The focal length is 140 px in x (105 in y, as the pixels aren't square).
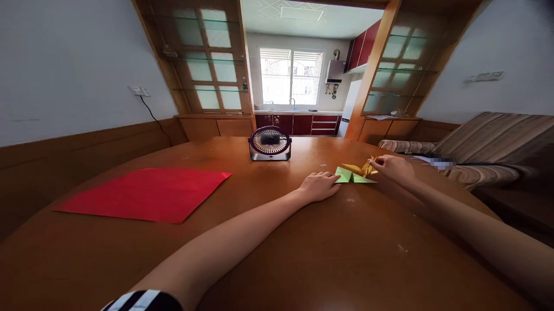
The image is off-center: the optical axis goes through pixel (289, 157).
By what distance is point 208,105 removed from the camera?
6.149ft

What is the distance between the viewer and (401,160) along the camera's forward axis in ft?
1.135

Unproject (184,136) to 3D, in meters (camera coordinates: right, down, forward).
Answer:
(-1.360, -0.354, 1.789)

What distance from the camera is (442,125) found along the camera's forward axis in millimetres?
1557

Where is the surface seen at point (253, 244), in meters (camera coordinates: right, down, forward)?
(-0.055, 0.179, 0.211)

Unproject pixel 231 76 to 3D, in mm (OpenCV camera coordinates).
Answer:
(-688, -1263, 1642)

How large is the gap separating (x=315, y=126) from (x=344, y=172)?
10.595ft

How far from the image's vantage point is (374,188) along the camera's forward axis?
38.3 centimetres

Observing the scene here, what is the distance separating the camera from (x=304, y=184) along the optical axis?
350 mm

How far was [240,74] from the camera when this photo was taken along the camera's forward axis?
1619mm

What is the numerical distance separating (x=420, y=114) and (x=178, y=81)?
3.225 metres

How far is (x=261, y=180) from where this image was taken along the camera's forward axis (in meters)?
0.415

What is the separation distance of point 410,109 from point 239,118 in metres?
2.489

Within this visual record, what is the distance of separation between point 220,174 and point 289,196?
0.850 ft

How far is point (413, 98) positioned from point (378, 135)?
89.0 centimetres

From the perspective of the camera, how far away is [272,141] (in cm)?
54.1

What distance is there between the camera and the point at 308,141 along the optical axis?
12.885 ft
